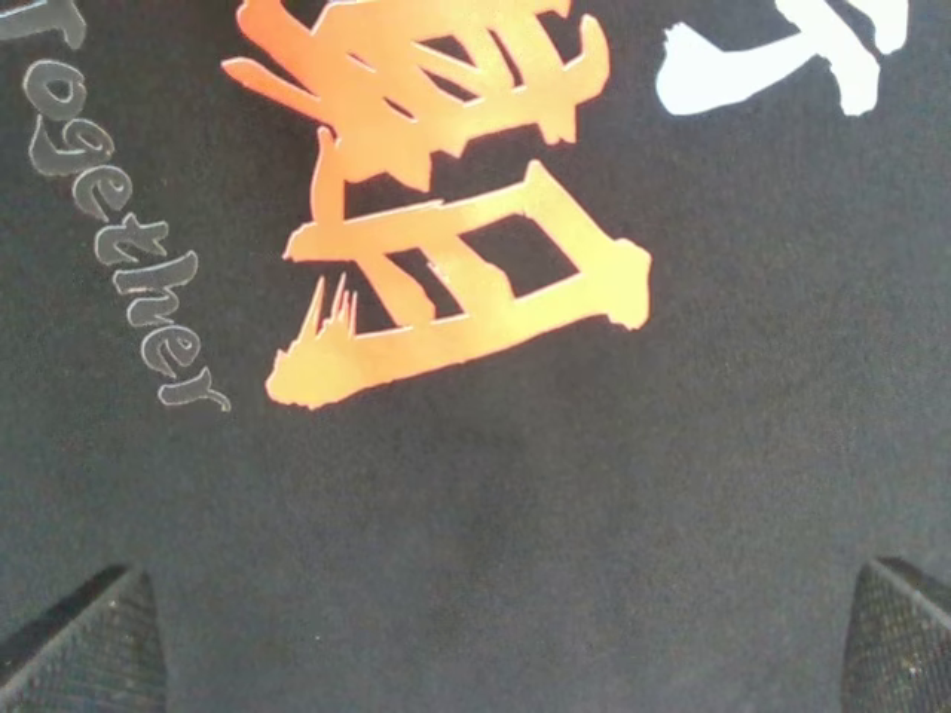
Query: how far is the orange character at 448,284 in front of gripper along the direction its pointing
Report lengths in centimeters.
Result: Along the tool axis, the orange character at 448,284 sits beyond the tool tip by 6.5 centimeters.
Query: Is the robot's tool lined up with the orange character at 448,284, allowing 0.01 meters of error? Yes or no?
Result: no
